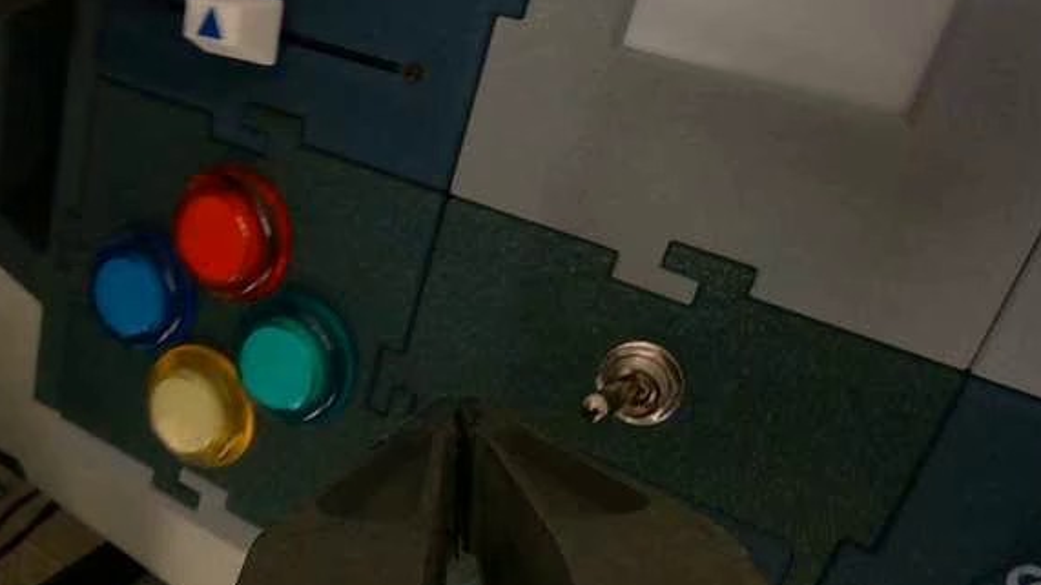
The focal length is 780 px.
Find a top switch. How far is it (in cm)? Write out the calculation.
Position in the image: (232, 22)
Edges: (185, 16), (280, 33)
Span in the image = √((280 - 185)² + (33 - 16)²) = 97 px
True span ≈ 2.0 cm
Depth = focal length · true span / span in the image = 780 · 2.0 / 97 = 16.1 cm
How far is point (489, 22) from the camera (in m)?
0.155
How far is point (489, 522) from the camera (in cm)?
11.4
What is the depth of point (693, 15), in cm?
14.0
